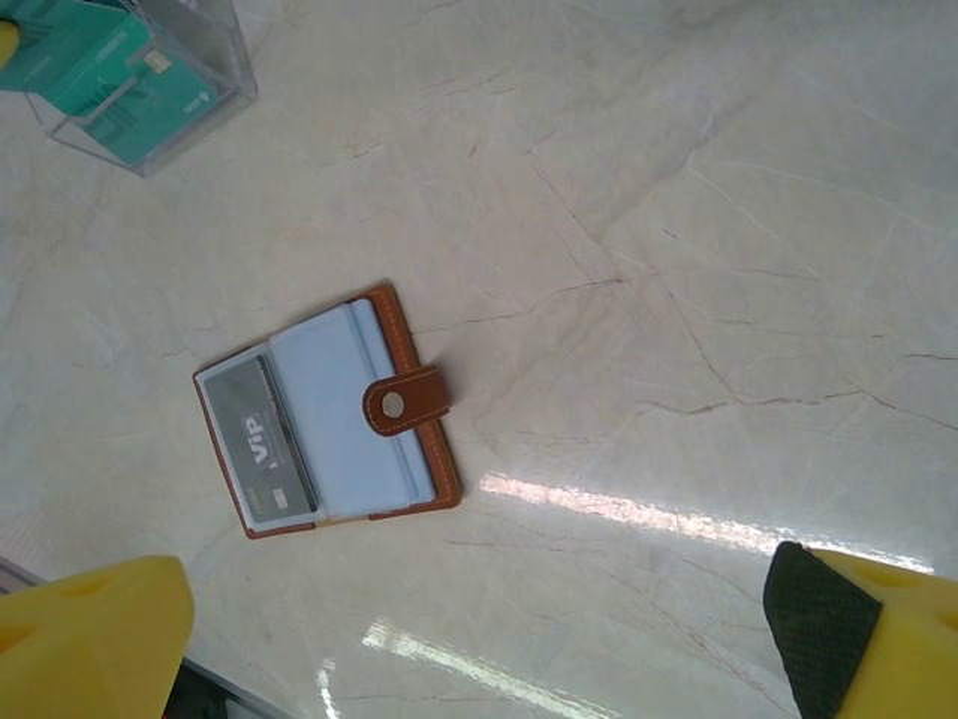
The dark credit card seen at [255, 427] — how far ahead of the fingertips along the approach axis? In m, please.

about 0.20 m

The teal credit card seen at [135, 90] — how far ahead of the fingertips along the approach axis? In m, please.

about 0.23 m

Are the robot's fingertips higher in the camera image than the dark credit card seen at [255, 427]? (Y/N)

N

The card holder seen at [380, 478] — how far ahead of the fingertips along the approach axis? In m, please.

about 0.15 m

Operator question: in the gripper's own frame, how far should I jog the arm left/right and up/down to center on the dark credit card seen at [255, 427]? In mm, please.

left: 118 mm; down: 98 mm

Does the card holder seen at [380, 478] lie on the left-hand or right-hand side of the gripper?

left

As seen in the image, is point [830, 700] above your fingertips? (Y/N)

N

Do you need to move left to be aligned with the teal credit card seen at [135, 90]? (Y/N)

Y

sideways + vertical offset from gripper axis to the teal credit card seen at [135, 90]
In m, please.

left: 0.16 m; up: 0.07 m

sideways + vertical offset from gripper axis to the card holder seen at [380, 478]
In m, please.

left: 0.04 m; down: 0.10 m

